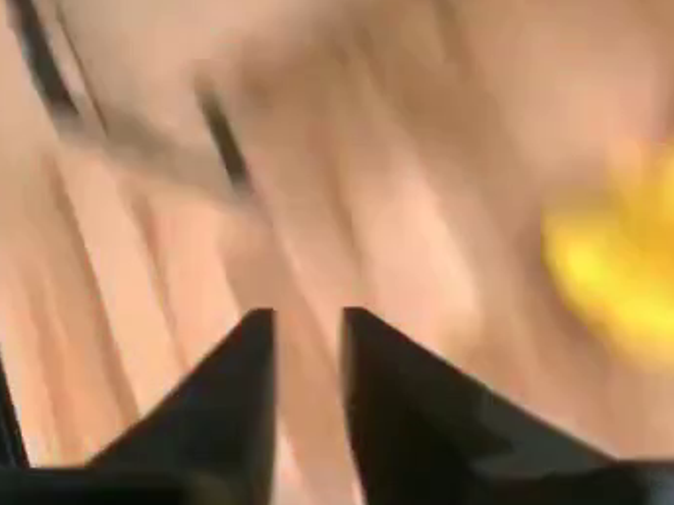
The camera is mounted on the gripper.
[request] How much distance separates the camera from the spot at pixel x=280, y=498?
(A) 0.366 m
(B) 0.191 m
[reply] (A) 0.366 m
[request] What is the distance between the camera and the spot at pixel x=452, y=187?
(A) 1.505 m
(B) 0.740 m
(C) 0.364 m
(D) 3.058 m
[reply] (C) 0.364 m
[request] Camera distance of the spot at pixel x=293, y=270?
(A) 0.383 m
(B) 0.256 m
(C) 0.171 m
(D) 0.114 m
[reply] (A) 0.383 m
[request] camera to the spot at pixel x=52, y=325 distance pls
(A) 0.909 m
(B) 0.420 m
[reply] (B) 0.420 m
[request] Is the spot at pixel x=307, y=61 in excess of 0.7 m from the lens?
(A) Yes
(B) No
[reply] (B) No
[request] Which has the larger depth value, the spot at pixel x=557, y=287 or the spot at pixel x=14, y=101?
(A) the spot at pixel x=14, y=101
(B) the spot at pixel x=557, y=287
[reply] (A) the spot at pixel x=14, y=101
